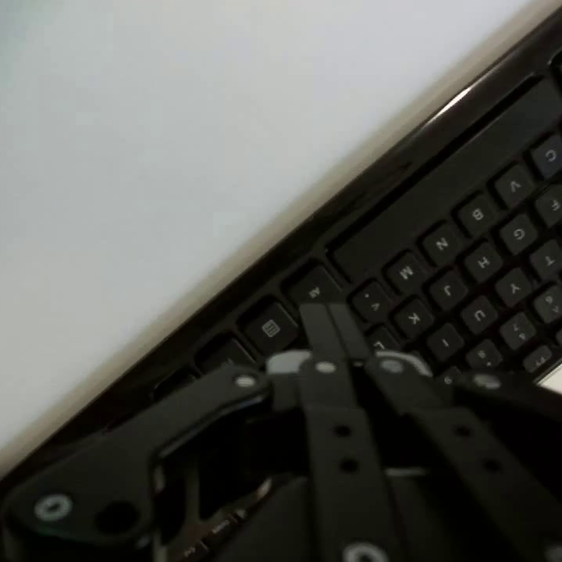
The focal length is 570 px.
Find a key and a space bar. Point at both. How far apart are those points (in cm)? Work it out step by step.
Key: pixel (513, 287), depth: about 25.1 cm
Space bar: pixel (374, 240), depth: about 24.0 cm
Difference across the image: about 6.7 cm
Depth difference = 25.1 - 24.0 = 1.1 cm
Straight-line distance = sqrt(difference across the image^2 + depth difference^2) = sqrt(6.7^2 + 1.1^2) = 6.8 cm
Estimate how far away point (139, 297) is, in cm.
24.2
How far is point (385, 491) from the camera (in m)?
0.082
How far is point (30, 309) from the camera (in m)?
0.235
